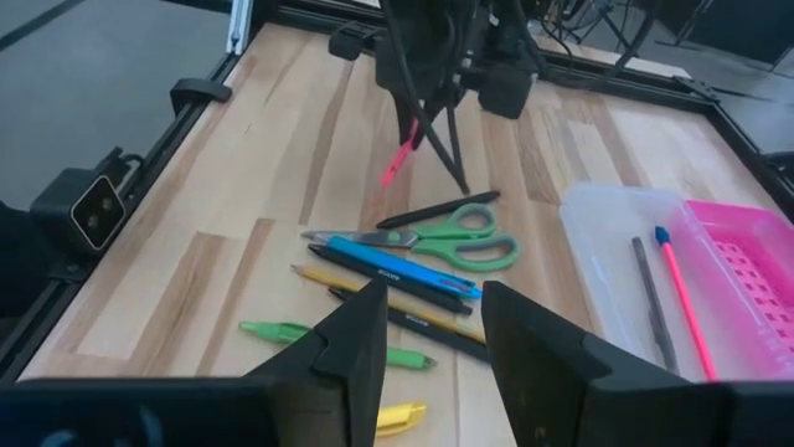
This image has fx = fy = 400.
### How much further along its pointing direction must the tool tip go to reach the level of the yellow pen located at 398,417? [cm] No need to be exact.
10 centimetres

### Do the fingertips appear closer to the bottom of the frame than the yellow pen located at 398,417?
no

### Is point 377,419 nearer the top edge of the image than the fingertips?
no

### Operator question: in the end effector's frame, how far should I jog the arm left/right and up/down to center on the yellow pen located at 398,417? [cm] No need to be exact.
left by 1 centimetre, then down by 15 centimetres

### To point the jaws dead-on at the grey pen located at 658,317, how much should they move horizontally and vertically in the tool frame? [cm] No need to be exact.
right by 22 centimetres, down by 14 centimetres

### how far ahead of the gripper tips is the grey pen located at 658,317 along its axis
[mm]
206 millimetres

